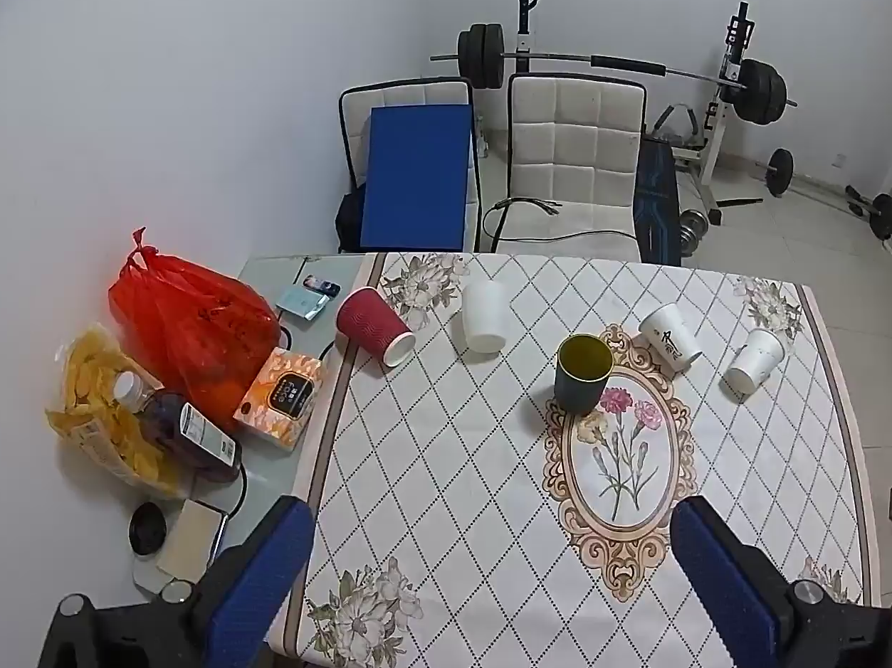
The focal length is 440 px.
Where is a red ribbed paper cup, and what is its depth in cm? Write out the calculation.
Pixel: (364, 319)
Edge pixels: (345, 298), (405, 358)
Span in the image = sqrt((405 - 345)^2 + (358 - 298)^2) = 85 px
Actual span: about 11.7 cm
Distance = focal length * actual span / span in the image = 440 * 11.7 / 85 = 60.6 cm
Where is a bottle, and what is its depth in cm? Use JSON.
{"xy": [171, 421], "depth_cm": 39.7}
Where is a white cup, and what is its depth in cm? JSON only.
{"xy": [665, 328], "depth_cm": 55.9}
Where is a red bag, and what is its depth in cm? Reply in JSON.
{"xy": [194, 325], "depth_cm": 47.9}
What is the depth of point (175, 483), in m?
0.456
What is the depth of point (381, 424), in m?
0.530
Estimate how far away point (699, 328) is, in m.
0.594
